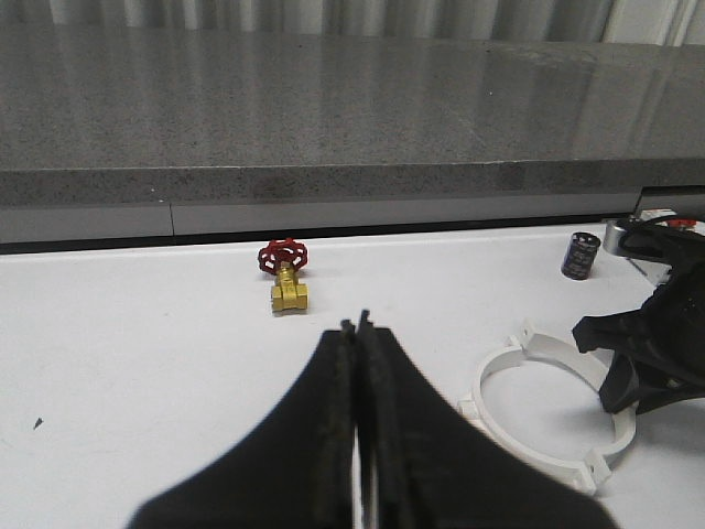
How far is the spot at (x=320, y=233) from the spot at (x=130, y=196)?
(A) 0.211 metres
(B) 0.108 metres
(C) 0.803 metres
(D) 0.412 metres
(A)
What's the z-distance of the spot at (x=564, y=170) from the camera?
(A) 0.657 metres
(B) 0.322 metres
(A)
How much is the distance from the spot at (x=167, y=352) to the spot at (x=564, y=170)?
(A) 1.138 metres
(B) 0.491 metres
(C) 0.747 metres
(B)
Kindly provide the distance between the spot at (x=95, y=294) and the spot at (x=376, y=431).
(A) 0.510 metres
(B) 1.651 metres
(C) 0.918 metres
(A)
Camera-to-spot at (x=95, y=294) range?
(A) 0.527 metres
(B) 0.326 metres
(A)
I want the one farther from the camera, the spot at (x=376, y=431) or the spot at (x=20, y=246).
(A) the spot at (x=20, y=246)
(B) the spot at (x=376, y=431)
(A)
Is the gap between the camera and the spot at (x=167, y=352) smaller than 0.6 metres?
(A) Yes
(B) No
(A)
Check whether the spot at (x=320, y=233) lies at a greater depth than the spot at (x=130, y=196).
(A) No
(B) Yes
(B)
